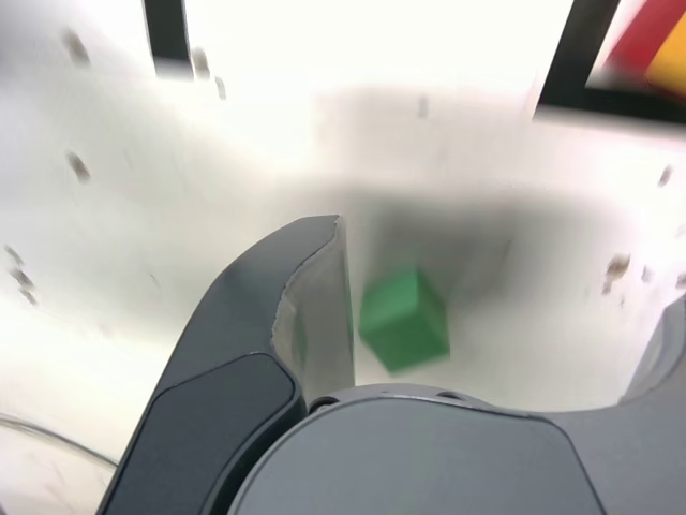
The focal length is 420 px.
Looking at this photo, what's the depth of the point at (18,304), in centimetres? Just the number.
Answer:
31.9
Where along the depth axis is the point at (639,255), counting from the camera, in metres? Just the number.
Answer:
0.232
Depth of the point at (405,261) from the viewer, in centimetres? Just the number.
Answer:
25.3
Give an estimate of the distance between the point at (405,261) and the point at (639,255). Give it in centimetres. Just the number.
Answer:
13.0
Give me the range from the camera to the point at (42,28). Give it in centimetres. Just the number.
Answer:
20.6
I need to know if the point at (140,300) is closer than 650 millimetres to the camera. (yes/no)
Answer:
yes
